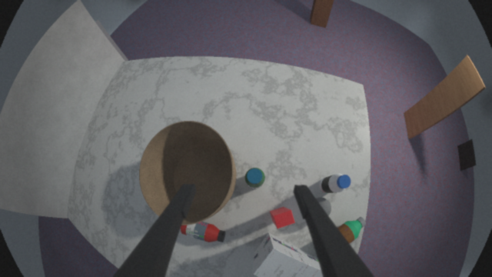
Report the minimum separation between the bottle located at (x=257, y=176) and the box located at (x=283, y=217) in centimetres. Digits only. 7
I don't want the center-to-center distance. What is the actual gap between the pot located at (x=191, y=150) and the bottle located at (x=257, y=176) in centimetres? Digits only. 2
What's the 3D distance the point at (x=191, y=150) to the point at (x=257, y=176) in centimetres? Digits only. 22
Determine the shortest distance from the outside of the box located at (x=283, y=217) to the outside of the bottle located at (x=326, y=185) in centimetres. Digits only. 11
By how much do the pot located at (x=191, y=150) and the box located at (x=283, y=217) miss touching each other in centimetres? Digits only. 9
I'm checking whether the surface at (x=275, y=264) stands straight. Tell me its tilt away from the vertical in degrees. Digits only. 90
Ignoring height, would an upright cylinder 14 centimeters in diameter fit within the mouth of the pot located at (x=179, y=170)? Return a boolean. true
